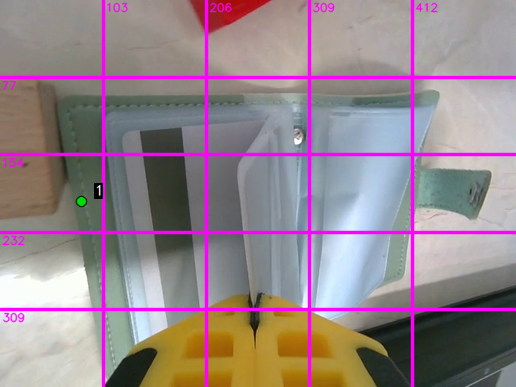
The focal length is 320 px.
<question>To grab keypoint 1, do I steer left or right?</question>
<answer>left</answer>
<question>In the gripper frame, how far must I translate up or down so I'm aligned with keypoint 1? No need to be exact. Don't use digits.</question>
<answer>up three centimetres</answer>
